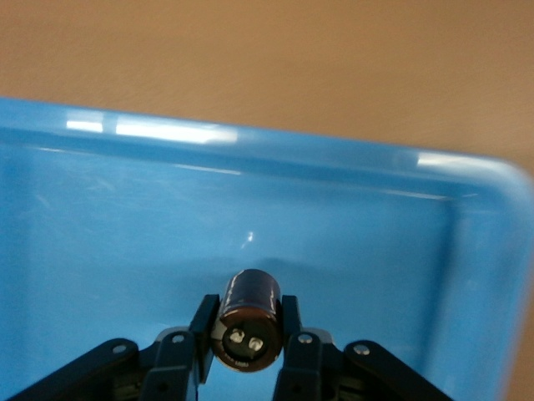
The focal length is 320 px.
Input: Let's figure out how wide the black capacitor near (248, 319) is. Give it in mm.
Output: 28
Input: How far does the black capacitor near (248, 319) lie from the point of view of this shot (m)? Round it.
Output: 0.13
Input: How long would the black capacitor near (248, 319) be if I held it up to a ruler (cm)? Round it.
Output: 5
